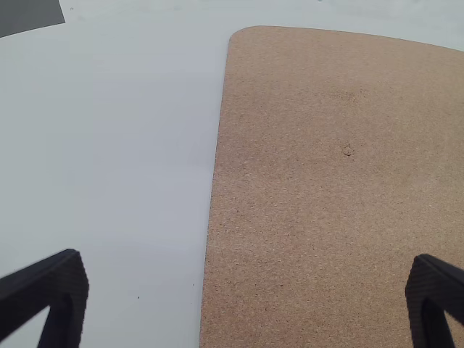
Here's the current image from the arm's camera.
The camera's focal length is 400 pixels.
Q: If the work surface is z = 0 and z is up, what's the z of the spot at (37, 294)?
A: Its height is 223 millimetres.
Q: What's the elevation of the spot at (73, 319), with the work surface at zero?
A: Its height is 203 millimetres.
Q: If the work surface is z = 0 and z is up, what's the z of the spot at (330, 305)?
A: It's 0 millimetres up.
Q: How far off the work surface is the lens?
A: It's 295 millimetres up.
